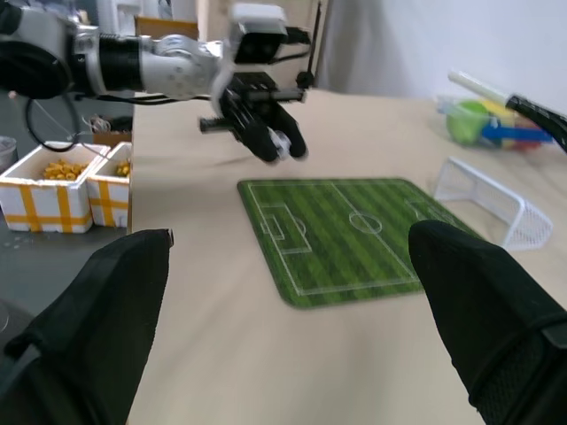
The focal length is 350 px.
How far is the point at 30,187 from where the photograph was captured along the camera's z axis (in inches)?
52.42

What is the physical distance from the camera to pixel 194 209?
34.2cm

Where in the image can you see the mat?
[354,240]

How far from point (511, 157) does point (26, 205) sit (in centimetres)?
161.6

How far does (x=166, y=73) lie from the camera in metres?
0.353

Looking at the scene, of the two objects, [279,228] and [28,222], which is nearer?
[279,228]

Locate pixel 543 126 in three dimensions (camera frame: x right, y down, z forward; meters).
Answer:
(0.448, -0.145, 0.580)

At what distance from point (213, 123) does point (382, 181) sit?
0.228m

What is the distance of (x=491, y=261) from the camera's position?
0.232ft

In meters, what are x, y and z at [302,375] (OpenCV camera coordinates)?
(0.014, 0.096, 0.202)

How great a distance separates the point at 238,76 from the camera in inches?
14.05

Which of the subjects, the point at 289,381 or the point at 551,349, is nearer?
the point at 551,349

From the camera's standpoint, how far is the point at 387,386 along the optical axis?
201 mm

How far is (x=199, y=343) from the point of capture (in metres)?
0.212

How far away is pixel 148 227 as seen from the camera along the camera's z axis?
0.308 meters

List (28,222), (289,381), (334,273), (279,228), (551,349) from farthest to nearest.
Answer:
(28,222) > (279,228) > (334,273) > (289,381) > (551,349)

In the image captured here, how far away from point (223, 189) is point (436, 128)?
534 mm

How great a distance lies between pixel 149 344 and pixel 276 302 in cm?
17.2
